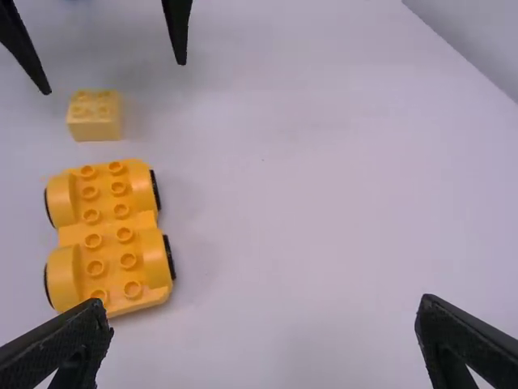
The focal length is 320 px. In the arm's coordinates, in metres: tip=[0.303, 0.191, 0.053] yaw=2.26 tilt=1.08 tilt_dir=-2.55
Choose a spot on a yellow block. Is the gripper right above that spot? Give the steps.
Yellow block: at (112, 257)
Spot straight below the gripper: (231, 362)
Gap right in the image: about -0.069 m
Gap up in the image: about 0.045 m
Image right, in the arm's axes = (cos(yaw), sin(yaw)) = (cos(2.26), sin(2.26)) = (-0.636, 0.772)
Image up, in the arm's axes = (-sin(yaw), cos(yaw)) = (-0.772, -0.636)
Move = gap right * image right + gap up * image up = -0.069 * (-0.636, 0.772) + 0.045 * (-0.772, -0.636) = (0.009, -0.082) m
Goal = tip + move = (0.303, 0.191) + (0.009, -0.082) = (0.312, 0.109) m
Distance to move = sqrt(0.009^2 + (-0.082)^2) = 0.082 m
Lined up (within 0.02 m)? 0.082 >= 0.02, so no
